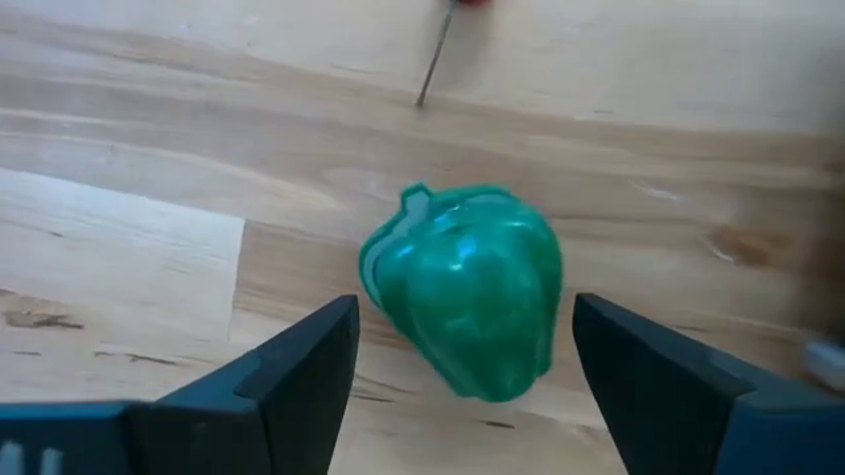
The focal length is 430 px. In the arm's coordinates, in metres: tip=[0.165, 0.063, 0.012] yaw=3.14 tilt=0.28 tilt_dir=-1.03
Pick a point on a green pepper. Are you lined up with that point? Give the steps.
Green pepper: at (465, 286)
Where the gripper would land: (470, 313)
Gap right in the image: about 0.000 m
Gap up in the image: about 0.010 m
Image right, in the arm's axes = (cos(yaw), sin(yaw)) = (cos(3.14), sin(3.14)) = (-1.000, 0.002)
Image up, in the arm's axes = (-sin(yaw), cos(yaw)) = (-0.002, -1.000)
Move = gap right * image right + gap up * image up = 0.000 * (-1.000, 0.002) + 0.010 * (-0.002, -1.000) = (0.000, -0.010) m
Goal = tip + move = (0.165, 0.063) + (0.000, -0.010) = (0.165, 0.053) m
Length of the move = sqrt(0.000^2 + (-0.010)^2) = 0.010 m
Lined up (within 0.02 m)? 0.010 < 0.02, so yes
